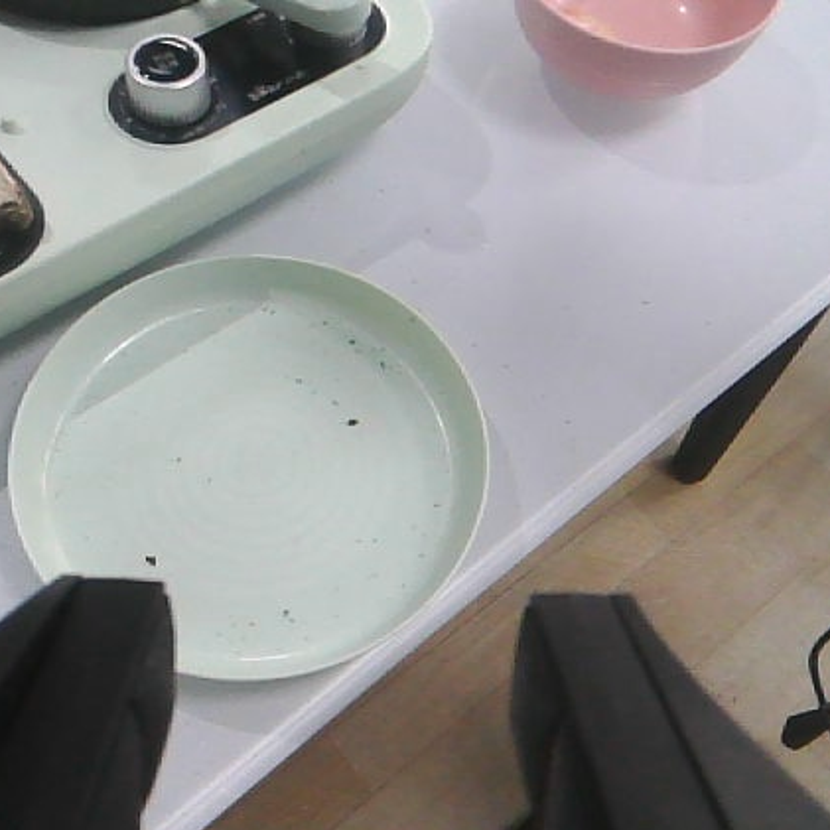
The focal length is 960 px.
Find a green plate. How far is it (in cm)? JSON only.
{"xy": [251, 434], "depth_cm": 39.7}
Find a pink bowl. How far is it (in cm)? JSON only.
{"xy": [620, 48], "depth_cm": 44.5}
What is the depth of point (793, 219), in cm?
47.9
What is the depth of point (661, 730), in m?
0.088
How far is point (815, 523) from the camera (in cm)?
127.8
